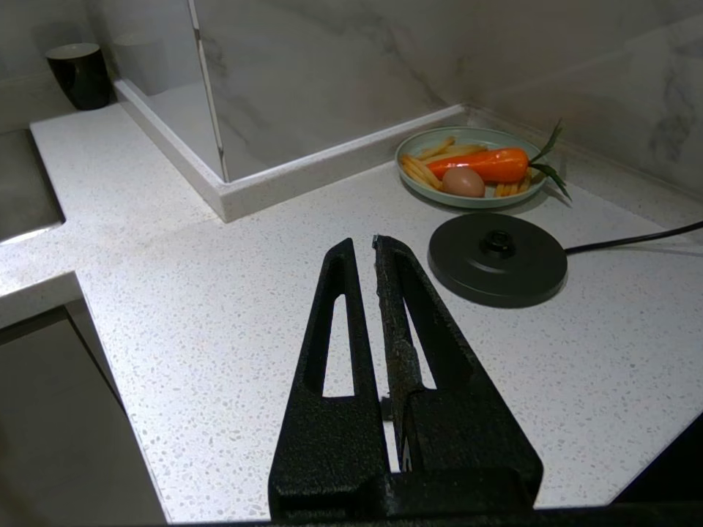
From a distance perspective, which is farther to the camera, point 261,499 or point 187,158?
point 187,158

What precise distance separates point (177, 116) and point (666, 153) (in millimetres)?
608

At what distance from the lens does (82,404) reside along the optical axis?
25.30 inches

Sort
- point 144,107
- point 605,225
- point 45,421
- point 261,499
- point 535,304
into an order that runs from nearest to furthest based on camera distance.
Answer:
1. point 261,499
2. point 535,304
3. point 605,225
4. point 45,421
5. point 144,107

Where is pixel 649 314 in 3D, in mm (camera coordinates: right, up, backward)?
(281, -48, -454)

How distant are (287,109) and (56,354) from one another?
1.387 feet

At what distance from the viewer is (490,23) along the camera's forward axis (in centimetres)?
66.5

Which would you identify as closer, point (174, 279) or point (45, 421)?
point (174, 279)

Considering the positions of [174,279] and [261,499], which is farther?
[174,279]

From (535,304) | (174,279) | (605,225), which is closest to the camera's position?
(535,304)

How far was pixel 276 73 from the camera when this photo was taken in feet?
1.761

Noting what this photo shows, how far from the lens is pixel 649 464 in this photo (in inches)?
13.51

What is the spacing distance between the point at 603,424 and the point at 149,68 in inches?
26.95

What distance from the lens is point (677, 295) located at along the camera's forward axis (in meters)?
0.473

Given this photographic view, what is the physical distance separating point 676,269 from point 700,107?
0.570ft

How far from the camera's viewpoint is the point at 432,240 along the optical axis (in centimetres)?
52.9

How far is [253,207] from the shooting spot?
1.953 feet

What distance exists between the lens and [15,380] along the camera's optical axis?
1.847ft

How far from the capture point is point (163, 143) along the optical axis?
0.707m

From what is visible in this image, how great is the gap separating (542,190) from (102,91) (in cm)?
78.3

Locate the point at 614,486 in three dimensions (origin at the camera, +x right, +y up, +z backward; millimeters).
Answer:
(183, -155, -332)

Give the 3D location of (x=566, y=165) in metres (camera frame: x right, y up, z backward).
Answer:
(0.285, 0.131, -0.636)

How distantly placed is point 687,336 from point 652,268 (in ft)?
0.316
